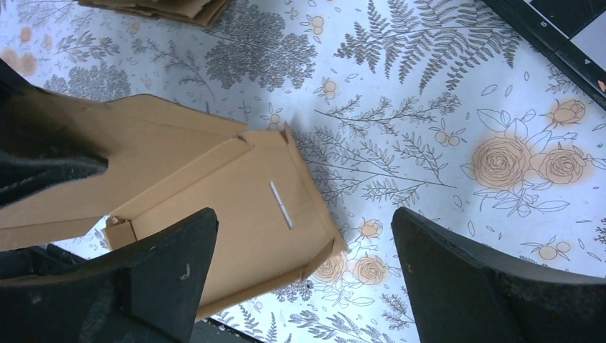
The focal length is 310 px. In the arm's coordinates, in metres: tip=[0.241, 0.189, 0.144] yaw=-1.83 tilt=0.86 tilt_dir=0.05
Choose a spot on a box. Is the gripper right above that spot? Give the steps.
Box: pixel (190, 163)
Spot straight below the gripper: (357, 185)
Gap right in the image: about -0.152 m
Gap up in the image: about 0.021 m
Image right, in the arm's axes = (cos(yaw), sin(yaw)) = (cos(-1.83), sin(-1.83)) = (-0.256, -0.967)
Image up, in the arm's axes = (-sin(yaw), cos(yaw)) = (0.967, -0.256)
Move = gap right * image right + gap up * image up = -0.152 * (-0.256, -0.967) + 0.021 * (0.967, -0.256) = (0.059, 0.142) m
Target = tip + move = (0.241, 0.189) + (0.059, 0.142) = (0.300, 0.331) m
Length of the move = sqrt(0.059^2 + 0.142^2) = 0.154 m
Lined up (within 0.02 m)? 0.154 >= 0.02, so no
